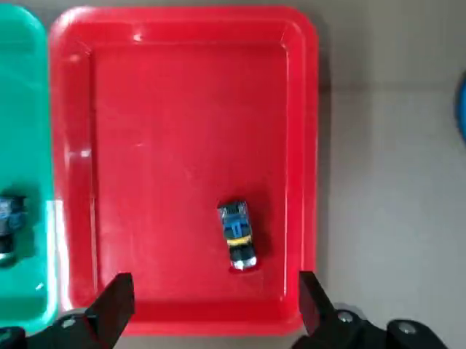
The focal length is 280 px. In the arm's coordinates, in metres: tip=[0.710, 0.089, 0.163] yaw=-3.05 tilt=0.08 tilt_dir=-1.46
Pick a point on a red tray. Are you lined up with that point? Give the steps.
Red tray: pixel (193, 167)
Spot straight below the gripper: (225, 226)
Gap right in the image ≈ -0.037 m
Gap up in the image ≈ 0.059 m
Image right, in the arm's axes = (cos(yaw), sin(yaw)) = (cos(-3.05), sin(-3.05)) = (-0.996, -0.091)
Image up, in the arm's axes = (-sin(yaw), cos(yaw)) = (0.091, -0.996)
Move = gap right × image right + gap up × image up = -0.037 × (-0.996, -0.091) + 0.059 × (0.091, -0.996) = (0.042, -0.055) m
Goal = tip + move = (0.710, 0.089) + (0.042, -0.055) = (0.752, 0.034) m
Distance to move = √(0.042² + (-0.055)²) = 0.069 m
Lined up (within 0.02 m)? 0.069 ≥ 0.02, so no
